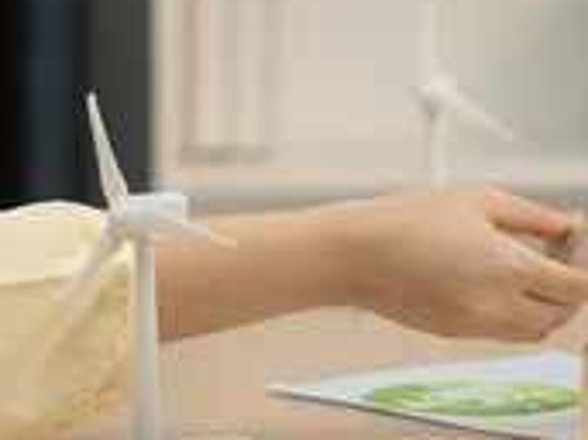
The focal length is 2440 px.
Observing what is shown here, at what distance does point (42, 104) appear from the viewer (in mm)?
2560

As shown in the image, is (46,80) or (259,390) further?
(46,80)

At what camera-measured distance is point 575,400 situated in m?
1.29

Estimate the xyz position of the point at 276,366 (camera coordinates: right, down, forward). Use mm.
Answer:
(-10, 85, 1428)

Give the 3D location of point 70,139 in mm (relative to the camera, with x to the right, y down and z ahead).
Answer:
(-230, -84, 2574)

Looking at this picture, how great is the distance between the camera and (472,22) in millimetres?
2767

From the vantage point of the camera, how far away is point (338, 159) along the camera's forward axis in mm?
2588

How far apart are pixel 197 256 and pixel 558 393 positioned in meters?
0.21

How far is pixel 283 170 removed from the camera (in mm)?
2515

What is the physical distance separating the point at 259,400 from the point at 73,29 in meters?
1.30

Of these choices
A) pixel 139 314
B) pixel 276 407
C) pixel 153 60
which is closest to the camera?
pixel 139 314

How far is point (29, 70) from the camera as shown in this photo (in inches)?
101

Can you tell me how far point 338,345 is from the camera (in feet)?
4.96

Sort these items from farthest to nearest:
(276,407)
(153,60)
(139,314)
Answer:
(153,60) → (276,407) → (139,314)

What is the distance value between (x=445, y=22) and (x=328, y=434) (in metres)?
1.60

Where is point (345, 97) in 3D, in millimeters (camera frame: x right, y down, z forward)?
(58, -138, 2758)

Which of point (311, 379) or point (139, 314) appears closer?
point (139, 314)

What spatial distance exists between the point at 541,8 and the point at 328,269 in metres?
1.58

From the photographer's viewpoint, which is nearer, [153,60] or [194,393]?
[194,393]

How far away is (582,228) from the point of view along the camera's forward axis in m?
1.27

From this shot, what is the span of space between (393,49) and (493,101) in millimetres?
129

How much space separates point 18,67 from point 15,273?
145 cm

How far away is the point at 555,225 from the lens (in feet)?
4.14
